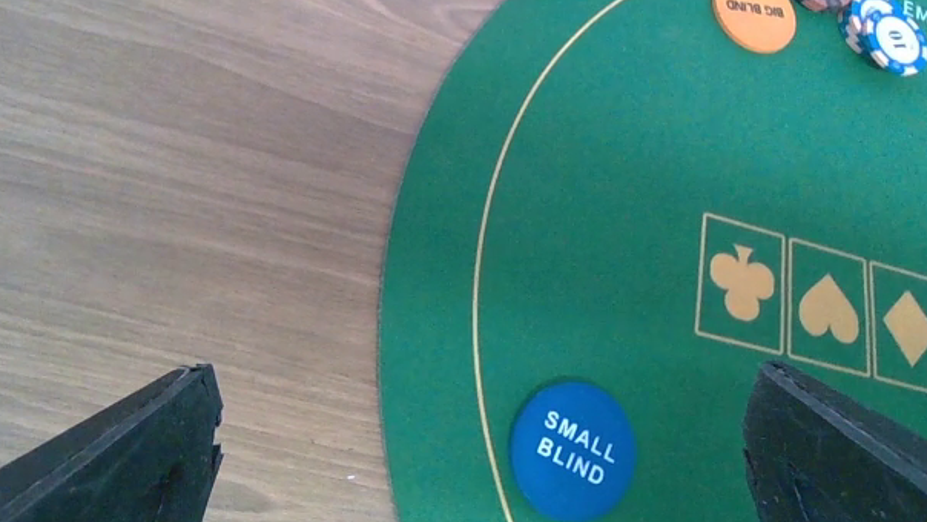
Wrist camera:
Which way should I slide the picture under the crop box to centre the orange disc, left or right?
left
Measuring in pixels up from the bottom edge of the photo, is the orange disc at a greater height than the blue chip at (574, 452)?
yes
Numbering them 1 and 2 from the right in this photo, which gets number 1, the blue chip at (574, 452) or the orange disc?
the orange disc
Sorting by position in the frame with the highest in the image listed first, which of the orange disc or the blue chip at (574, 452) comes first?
the orange disc
